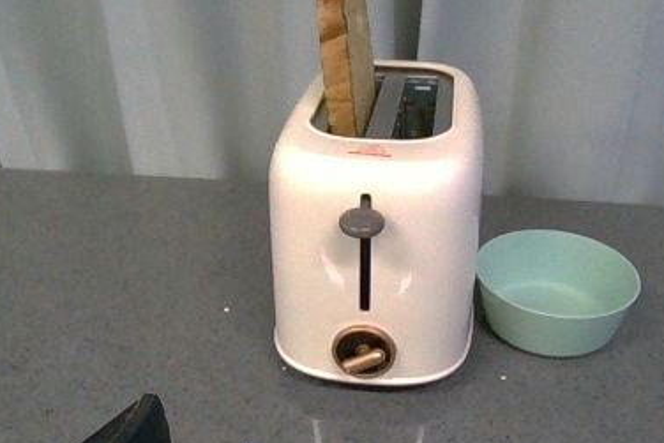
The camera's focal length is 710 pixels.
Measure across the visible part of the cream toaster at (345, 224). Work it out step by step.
True size ~ 12.1 cm
Opposite edges: (271, 224), (477, 224)
Size in the image = 477 - 271 = 206 px
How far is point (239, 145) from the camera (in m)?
0.750
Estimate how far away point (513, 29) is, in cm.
64.1
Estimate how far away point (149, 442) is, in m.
0.094
